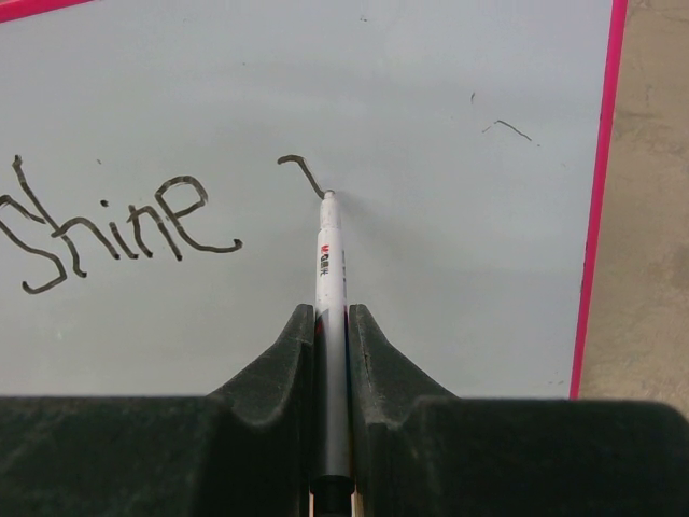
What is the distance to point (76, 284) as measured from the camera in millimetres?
211

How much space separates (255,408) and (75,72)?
0.157 m

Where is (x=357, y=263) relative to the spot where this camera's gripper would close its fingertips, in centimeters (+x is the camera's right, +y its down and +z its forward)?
(1.0, -1.5, 7.5)

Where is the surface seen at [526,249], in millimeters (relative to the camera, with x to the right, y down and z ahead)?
(90, -4, 232)

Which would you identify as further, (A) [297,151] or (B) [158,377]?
(B) [158,377]

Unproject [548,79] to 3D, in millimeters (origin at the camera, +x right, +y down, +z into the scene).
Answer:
(83, -73, 191)

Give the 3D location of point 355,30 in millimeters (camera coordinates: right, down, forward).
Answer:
(4, -84, 173)

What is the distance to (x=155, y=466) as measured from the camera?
0.030 metres

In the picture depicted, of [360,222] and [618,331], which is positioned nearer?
[360,222]

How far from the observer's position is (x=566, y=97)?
19.6cm

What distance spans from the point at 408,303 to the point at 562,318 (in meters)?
0.091

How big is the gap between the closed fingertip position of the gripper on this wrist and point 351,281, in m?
0.080

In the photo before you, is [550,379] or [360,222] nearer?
[360,222]

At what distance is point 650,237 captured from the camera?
0.375m

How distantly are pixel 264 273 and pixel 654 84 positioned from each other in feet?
1.330

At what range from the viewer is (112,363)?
0.237 meters

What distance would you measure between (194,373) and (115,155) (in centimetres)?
12.0

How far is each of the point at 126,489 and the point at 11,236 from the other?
0.211 metres

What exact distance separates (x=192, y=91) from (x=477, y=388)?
0.735 feet

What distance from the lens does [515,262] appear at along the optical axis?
23.6cm

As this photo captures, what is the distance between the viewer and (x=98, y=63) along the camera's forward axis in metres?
0.167

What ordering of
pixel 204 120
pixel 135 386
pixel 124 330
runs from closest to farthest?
pixel 204 120 → pixel 124 330 → pixel 135 386

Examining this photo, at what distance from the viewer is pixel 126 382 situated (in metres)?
0.245

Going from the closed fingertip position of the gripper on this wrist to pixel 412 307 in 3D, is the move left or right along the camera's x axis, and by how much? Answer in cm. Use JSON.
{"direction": "right", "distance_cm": 3.9}

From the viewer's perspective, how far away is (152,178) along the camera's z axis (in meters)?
0.191

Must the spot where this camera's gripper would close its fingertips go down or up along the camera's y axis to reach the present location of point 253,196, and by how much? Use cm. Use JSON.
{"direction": "up", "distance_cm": 4.4}

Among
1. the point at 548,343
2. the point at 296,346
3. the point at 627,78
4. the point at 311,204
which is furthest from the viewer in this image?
the point at 627,78
